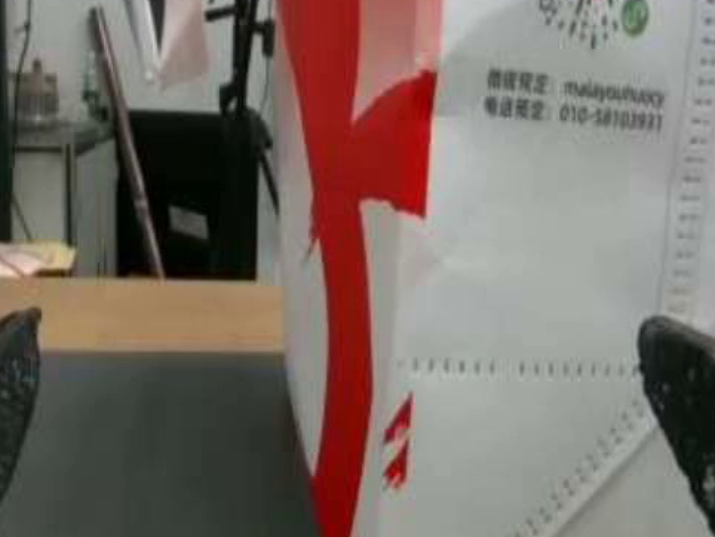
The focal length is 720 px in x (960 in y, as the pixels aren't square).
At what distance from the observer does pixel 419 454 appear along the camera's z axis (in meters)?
0.216

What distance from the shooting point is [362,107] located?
0.776 ft

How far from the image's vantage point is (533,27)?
0.680ft

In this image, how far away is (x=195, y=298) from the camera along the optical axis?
0.756 meters

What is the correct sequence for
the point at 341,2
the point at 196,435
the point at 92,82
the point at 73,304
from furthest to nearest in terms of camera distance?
the point at 92,82 > the point at 73,304 > the point at 196,435 > the point at 341,2

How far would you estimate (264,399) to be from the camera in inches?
19.72

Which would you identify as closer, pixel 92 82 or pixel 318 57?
pixel 318 57

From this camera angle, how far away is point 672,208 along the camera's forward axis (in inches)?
8.67

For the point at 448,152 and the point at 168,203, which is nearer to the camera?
the point at 448,152

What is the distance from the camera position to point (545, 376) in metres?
0.220

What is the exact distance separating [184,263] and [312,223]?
100.92 inches

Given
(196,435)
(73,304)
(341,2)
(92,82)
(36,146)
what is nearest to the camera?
(341,2)

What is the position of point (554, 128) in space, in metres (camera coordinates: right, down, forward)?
(0.055, -0.030, 0.212)

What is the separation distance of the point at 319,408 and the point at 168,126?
8.309 feet

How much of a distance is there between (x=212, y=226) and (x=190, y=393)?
2.279 meters

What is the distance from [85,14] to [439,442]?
2663 mm

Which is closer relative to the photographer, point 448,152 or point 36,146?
point 448,152

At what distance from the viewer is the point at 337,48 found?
26.0cm

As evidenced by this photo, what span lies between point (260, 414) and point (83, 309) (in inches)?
11.87

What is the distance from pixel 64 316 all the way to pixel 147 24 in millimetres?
679

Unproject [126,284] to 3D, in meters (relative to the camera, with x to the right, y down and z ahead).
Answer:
(-0.265, 0.013, 0.798)

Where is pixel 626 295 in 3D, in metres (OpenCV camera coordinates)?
(0.079, 0.006, 0.221)

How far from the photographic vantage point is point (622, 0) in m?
0.211
